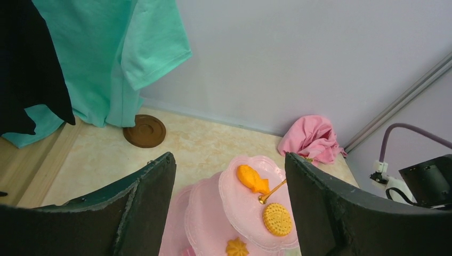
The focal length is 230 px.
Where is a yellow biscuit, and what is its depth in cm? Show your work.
Location: (275, 215)
Endpoints: (271, 203), (282, 235)
Apparent span = √((282 - 271)² + (235 - 203)²) = 34 px
Actual span ≈ 4.6 cm
Distance = focal length × actual span / apparent span = 230 × 4.6 / 34 = 31.1 cm
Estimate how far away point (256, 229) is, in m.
0.32
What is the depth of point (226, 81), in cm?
69.5
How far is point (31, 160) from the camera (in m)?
0.46
